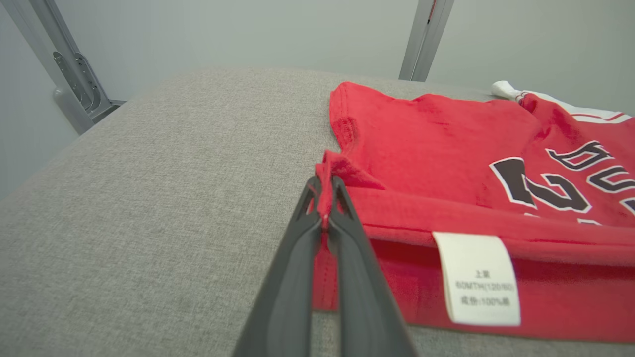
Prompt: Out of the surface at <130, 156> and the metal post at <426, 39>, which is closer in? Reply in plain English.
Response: That would be the surface at <130, 156>.

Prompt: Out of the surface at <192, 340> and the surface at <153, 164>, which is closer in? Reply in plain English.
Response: That would be the surface at <192, 340>.

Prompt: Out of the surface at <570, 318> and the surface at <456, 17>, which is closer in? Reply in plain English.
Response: That would be the surface at <570, 318>.

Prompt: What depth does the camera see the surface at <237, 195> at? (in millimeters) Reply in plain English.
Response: About 177 mm.

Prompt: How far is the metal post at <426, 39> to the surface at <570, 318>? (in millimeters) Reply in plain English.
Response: Roughly 619 mm.

